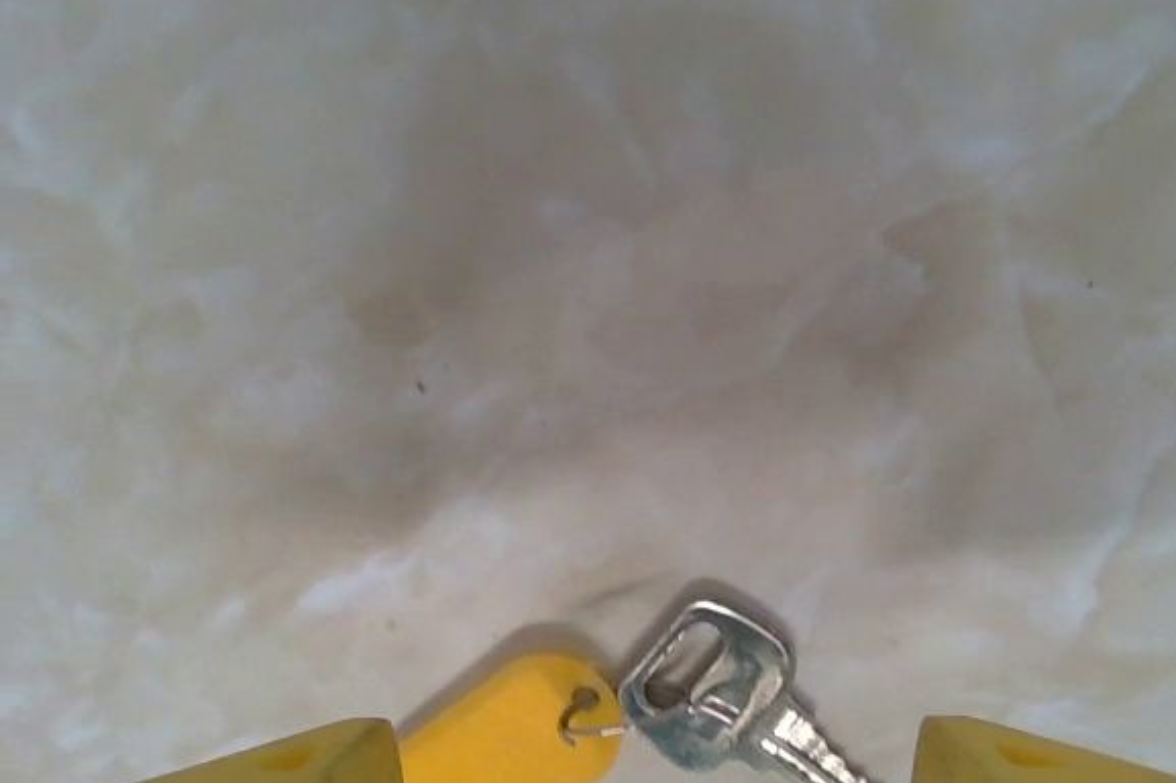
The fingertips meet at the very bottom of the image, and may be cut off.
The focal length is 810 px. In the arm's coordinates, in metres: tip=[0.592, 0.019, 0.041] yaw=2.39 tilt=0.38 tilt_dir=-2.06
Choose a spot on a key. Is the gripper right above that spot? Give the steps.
Key: pixel (712, 686)
Spot straight below the gripper: (674, 673)
Offset right in the picture ≈ 0.006 m
Offset up in the picture ≈ -0.002 m
Picture right, in the arm's axes = (cos(yaw), sin(yaw)) = (cos(2.39), sin(2.39)) = (-0.731, 0.683)
Picture up, in the arm's axes = (-sin(yaw), cos(yaw)) = (-0.683, -0.731)
Move = offset right · picture right + offset up · picture up = 0.006 · (-0.731, 0.683) + (-0.002) · (-0.683, -0.731) = (-0.003, 0.006) m
Target = tip + move = (0.592, 0.019) + (-0.003, 0.006) = (0.589, 0.025) m
Distance to move = √((-0.003)² + 0.006²) = 0.007 m
Lined up (within 0.02 m)? 0.007 < 0.02, so yes
